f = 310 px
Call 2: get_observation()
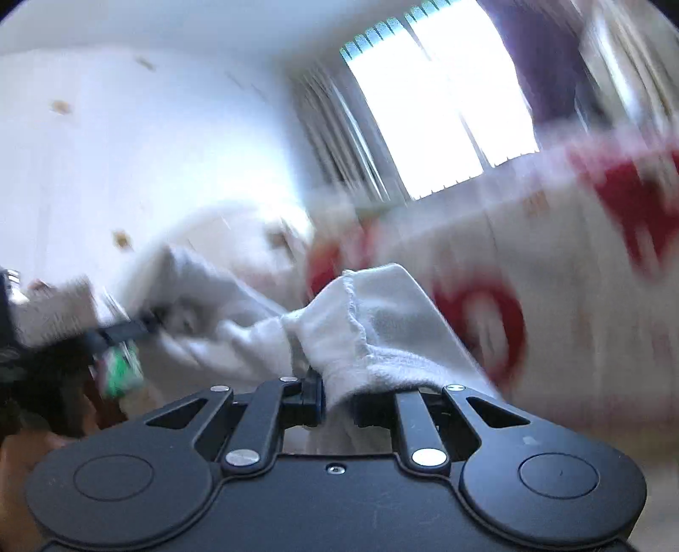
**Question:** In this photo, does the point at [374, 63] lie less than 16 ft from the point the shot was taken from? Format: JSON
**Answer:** {"estimate": true}

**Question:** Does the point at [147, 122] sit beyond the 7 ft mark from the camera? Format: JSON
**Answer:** {"estimate": false}

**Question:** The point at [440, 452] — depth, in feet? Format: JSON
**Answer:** {"estimate_ft": 0.2}

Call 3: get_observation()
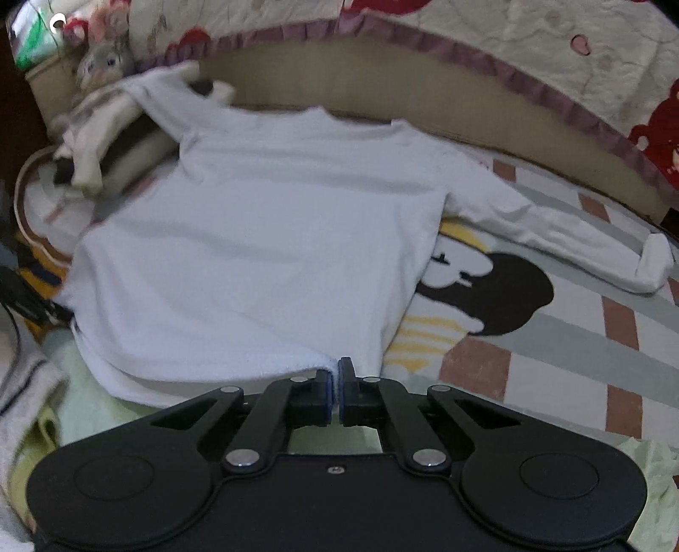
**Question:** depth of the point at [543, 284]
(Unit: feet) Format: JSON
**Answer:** {"estimate_ft": 1.1}

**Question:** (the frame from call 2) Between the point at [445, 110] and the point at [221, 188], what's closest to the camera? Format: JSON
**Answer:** {"estimate": "point at [221, 188]"}

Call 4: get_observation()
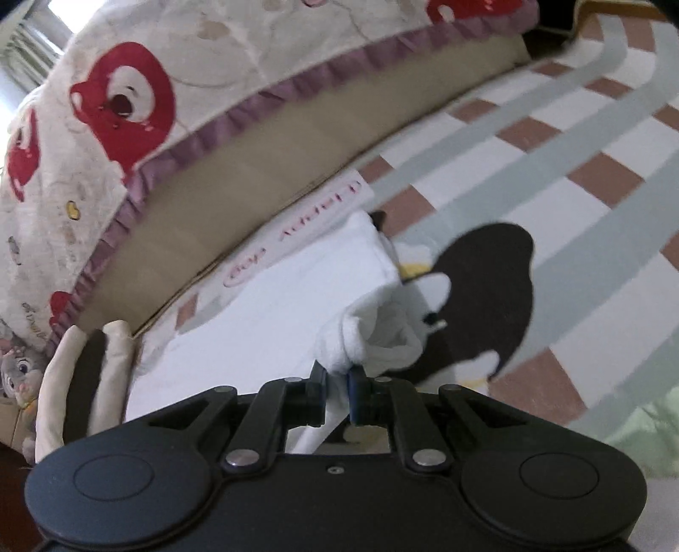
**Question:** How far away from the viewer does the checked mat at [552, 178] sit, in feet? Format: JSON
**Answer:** {"estimate_ft": 0.8}

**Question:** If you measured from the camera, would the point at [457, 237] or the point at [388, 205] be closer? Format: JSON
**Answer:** {"estimate": "point at [457, 237]"}

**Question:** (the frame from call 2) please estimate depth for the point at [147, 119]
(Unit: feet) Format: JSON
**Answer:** {"estimate_ft": 4.4}

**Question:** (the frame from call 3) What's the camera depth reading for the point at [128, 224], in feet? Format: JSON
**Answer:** {"estimate_ft": 1.4}

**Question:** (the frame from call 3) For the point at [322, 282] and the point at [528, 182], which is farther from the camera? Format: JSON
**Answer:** {"estimate": "point at [528, 182]"}

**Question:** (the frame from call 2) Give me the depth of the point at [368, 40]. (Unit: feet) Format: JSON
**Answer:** {"estimate_ft": 6.8}

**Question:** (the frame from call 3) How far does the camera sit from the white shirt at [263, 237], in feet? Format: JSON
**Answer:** {"estimate_ft": 1.2}

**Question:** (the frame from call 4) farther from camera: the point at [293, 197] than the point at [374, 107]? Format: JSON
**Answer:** {"estimate": true}

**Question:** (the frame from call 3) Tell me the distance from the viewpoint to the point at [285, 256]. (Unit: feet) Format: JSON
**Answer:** {"estimate_ft": 1.1}

